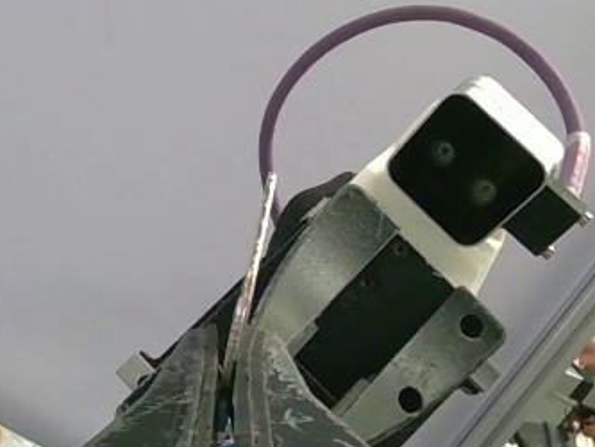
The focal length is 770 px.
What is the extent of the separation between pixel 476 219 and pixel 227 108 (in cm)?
46.7

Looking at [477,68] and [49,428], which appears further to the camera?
[49,428]

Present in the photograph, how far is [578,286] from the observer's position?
717 millimetres

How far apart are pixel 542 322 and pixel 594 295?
0.053 m

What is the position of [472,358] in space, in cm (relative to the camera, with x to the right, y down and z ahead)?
(5.1, 4.0, 22.6)

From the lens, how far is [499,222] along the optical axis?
0.251 metres

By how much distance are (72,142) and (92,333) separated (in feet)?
0.635

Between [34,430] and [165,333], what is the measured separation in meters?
0.188

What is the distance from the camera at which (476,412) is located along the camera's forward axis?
0.754m

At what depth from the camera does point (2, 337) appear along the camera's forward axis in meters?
0.767

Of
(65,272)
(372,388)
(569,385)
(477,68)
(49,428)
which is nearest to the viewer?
(372,388)

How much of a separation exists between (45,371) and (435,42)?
49.8 cm

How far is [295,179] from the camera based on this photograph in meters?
0.708

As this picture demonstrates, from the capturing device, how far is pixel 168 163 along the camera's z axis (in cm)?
71.0

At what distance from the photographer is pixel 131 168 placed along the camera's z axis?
713 mm

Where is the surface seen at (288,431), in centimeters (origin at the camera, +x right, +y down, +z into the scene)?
(-0.1, 2.5, 9.1)

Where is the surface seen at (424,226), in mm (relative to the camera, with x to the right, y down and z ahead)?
(41, 1, 257)

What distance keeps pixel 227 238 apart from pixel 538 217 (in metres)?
0.497

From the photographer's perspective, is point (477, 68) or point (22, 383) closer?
point (477, 68)

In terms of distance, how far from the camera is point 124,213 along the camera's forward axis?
725mm

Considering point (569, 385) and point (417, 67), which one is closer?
point (417, 67)

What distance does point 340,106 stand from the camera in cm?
68.9

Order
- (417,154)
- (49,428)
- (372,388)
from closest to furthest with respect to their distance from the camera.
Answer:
(372,388) → (417,154) → (49,428)
